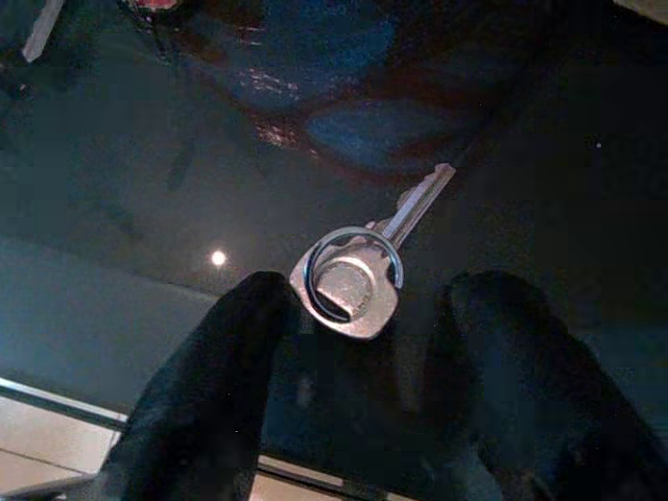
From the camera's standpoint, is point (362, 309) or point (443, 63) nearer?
point (362, 309)

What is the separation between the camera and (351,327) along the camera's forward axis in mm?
91

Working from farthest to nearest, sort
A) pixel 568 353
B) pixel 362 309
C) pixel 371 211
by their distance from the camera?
pixel 371 211, pixel 362 309, pixel 568 353

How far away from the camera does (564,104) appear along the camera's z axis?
130mm

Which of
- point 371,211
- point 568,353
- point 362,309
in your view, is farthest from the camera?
point 371,211

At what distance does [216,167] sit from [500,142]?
85mm

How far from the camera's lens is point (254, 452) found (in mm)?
74

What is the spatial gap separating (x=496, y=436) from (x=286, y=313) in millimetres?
49

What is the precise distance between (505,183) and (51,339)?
130 millimetres

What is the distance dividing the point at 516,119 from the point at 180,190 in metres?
0.104

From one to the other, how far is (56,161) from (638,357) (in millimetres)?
173

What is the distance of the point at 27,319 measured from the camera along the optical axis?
10.8cm

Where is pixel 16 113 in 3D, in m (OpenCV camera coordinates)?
(-0.103, -0.043, 0.134)

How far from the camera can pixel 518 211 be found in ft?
0.385

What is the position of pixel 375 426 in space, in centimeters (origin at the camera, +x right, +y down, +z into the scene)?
(0.9, 4.3, 9.9)

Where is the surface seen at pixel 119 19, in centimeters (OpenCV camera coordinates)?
(-7.5, -7.9, 14.4)

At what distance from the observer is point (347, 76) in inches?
5.28

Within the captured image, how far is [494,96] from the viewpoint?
0.131 m

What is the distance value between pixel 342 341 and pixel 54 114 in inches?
4.64

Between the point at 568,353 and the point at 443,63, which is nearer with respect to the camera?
the point at 568,353

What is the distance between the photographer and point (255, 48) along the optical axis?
13.5 centimetres

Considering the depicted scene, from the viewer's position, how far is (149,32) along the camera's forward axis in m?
0.142

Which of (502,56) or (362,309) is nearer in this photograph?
(362,309)
